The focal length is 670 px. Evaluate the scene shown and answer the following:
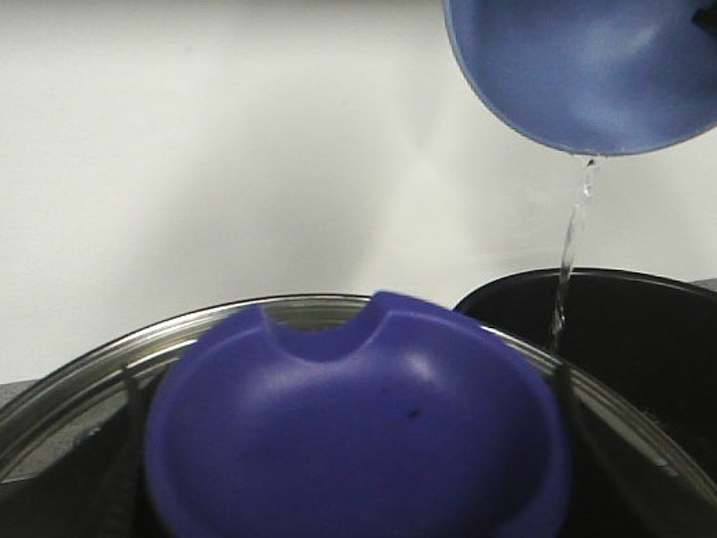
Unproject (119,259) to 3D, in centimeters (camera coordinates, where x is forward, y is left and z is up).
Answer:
(45.9, 16.3, 0.7)

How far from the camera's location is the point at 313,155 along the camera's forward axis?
467 mm

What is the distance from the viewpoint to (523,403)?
0.354ft

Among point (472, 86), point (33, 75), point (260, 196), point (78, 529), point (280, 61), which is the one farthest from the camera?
point (260, 196)

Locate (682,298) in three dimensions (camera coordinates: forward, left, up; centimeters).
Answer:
(33.4, -15.9, -1.4)

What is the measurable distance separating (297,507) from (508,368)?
40 mm

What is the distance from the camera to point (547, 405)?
106 millimetres

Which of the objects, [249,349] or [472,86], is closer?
[249,349]

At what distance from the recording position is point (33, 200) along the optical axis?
0.42 m

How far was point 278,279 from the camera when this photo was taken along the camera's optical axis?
0.50 metres

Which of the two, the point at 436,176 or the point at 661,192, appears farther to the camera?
the point at 661,192

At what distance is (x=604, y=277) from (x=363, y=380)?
10.42 inches

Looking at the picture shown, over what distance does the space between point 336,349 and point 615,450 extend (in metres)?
0.05

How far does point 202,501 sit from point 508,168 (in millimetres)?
459

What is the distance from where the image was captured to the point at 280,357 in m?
0.11

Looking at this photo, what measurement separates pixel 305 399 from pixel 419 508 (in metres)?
0.02

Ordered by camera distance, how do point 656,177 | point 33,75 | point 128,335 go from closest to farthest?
point 128,335, point 33,75, point 656,177

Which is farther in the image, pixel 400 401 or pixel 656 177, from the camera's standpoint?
pixel 656 177

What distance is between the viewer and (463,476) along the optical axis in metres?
0.10

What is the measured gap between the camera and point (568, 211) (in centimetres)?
55.4

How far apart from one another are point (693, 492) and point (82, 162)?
41.3 cm

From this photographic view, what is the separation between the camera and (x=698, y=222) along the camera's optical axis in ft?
1.97

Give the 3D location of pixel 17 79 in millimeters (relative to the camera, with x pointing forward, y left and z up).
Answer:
(389, 199, 110)
